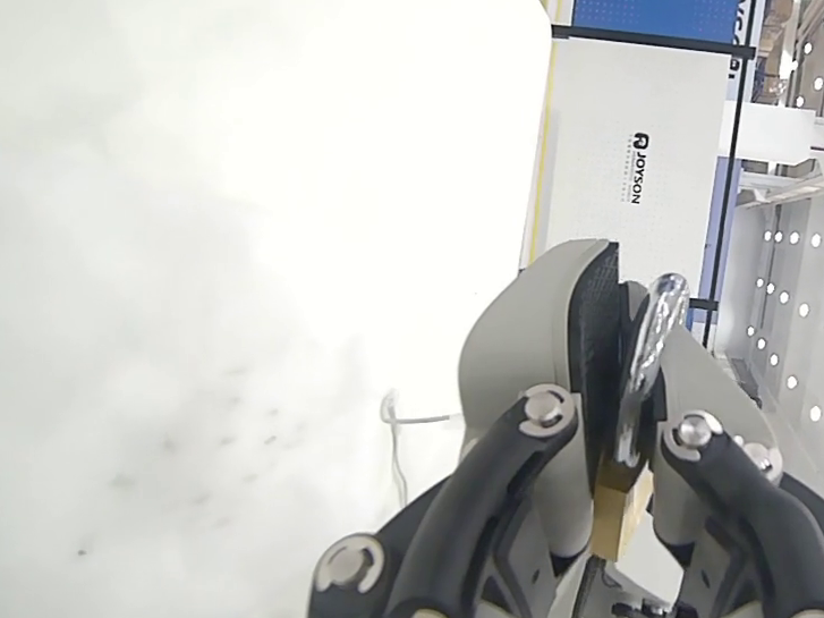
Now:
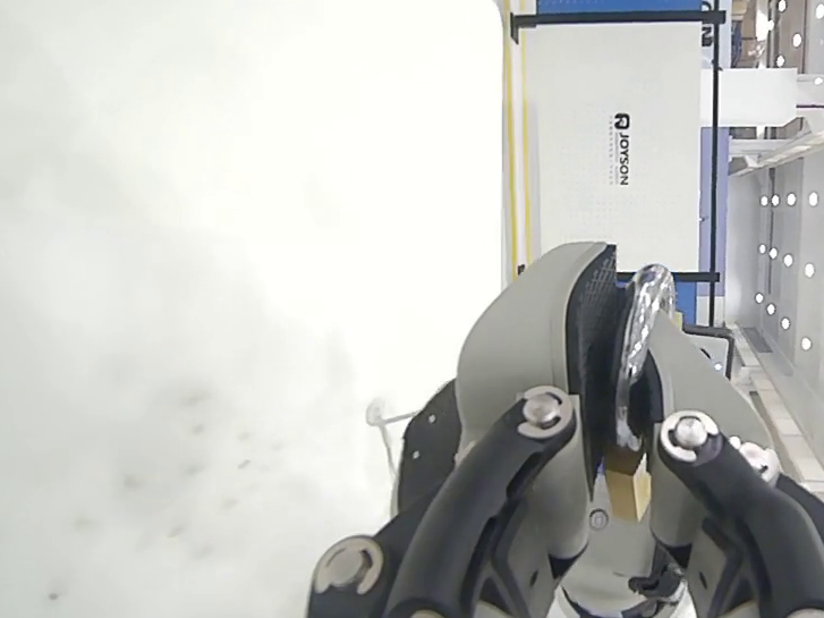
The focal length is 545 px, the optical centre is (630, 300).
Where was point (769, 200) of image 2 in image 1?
[772, 235]
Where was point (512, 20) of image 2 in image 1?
[551, 29]
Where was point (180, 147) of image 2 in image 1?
[262, 125]
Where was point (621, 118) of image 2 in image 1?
[640, 138]
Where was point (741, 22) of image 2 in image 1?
[766, 59]
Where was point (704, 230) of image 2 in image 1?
[707, 257]
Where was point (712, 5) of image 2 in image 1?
[742, 39]
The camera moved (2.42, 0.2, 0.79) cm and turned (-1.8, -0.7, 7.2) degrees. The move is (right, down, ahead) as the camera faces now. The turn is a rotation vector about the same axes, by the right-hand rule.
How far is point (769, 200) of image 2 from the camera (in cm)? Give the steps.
Match in image 1: (772, 235)
Lens distortion: small
With the camera's turn undone = (772, 235) rotated by (1.8, 0.7, -7.2) degrees = (769, 199)
Shift in y = 199 - 200 = -1 px, too small to triangulate
Depth by eye ≈ 767.9 cm
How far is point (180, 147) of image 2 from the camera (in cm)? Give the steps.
Match in image 1: (262, 125)
Lens distortion: too large to triangulate
Depth by eye ≈ 21.1 cm
